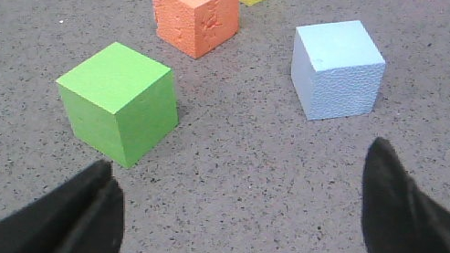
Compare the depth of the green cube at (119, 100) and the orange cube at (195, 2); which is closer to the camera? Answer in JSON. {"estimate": "green cube"}
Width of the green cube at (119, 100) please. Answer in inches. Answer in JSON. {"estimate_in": 3.6}
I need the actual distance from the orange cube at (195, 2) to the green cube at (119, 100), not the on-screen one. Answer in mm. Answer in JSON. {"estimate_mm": 139}
